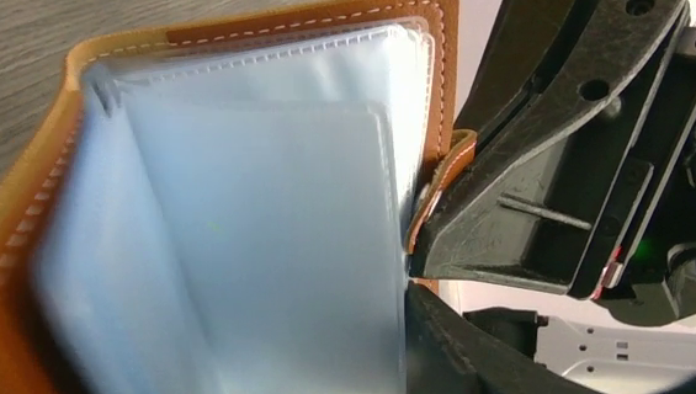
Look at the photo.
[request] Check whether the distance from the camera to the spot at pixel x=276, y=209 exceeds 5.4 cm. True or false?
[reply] True.
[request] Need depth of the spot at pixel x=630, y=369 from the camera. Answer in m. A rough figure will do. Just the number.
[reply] 0.46
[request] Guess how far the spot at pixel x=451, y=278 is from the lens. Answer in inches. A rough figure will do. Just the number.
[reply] 6
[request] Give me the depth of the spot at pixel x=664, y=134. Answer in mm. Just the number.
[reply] 184
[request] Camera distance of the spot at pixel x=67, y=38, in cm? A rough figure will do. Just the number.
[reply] 20
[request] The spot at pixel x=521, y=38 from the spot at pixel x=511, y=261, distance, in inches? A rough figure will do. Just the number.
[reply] 3
